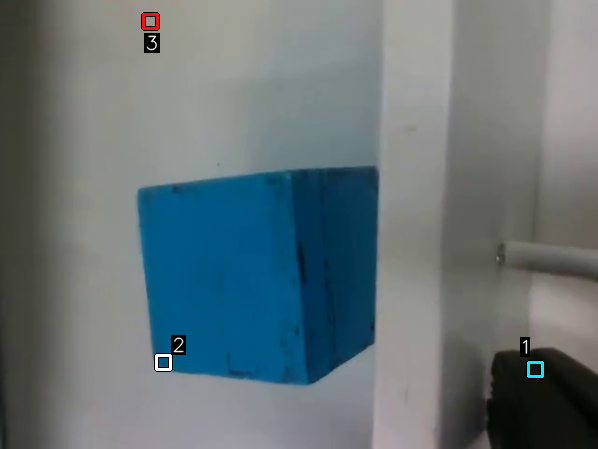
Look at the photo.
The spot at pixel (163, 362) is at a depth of 14.5 centimetres.
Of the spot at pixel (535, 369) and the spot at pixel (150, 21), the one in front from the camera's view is the spot at pixel (535, 369).
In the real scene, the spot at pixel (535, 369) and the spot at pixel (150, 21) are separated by 18.3 centimetres, point to point.
